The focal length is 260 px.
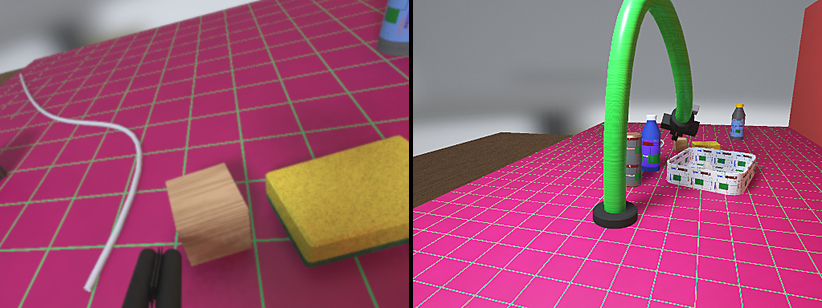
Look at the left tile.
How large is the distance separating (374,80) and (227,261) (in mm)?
251

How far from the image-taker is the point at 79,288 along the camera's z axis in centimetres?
16.6

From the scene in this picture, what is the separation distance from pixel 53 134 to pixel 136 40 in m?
0.365

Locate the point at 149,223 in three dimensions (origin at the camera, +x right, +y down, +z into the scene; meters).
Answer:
(-0.044, 0.056, 0.200)

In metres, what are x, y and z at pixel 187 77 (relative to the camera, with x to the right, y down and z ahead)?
(-0.027, -0.115, 0.401)

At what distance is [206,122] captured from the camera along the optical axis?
0.974 ft

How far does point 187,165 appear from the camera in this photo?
0.246m

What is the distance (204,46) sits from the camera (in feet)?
1.612

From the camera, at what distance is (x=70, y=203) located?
23.3 cm

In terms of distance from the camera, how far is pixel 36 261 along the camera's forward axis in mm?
188

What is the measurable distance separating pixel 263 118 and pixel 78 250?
218mm

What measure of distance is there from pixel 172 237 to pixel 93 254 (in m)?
0.063

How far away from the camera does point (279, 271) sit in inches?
6.22

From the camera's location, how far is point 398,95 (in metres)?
0.272

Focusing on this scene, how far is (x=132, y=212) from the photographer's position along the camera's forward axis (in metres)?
0.212

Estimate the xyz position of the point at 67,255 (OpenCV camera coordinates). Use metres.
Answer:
(-0.109, 0.080, 0.188)
